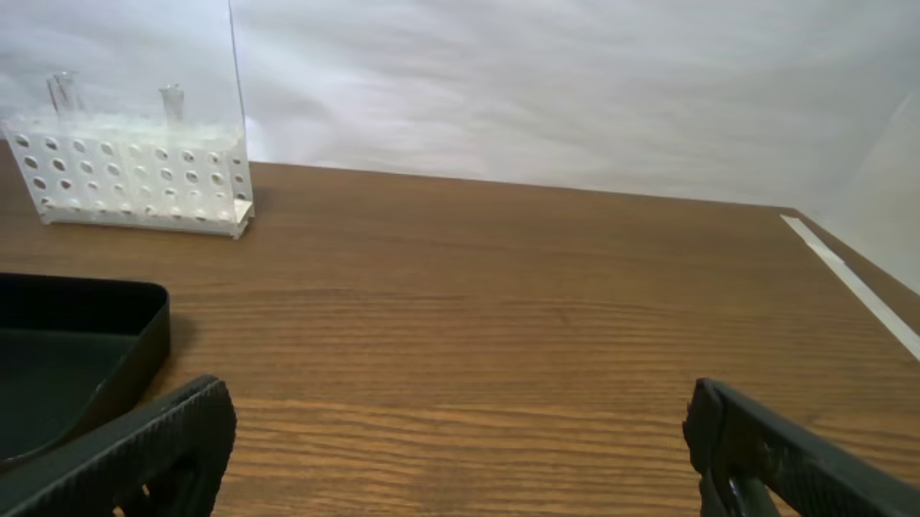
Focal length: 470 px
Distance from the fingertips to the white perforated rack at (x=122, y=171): 45cm.
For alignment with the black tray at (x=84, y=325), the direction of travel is left.
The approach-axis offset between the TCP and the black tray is 16cm.
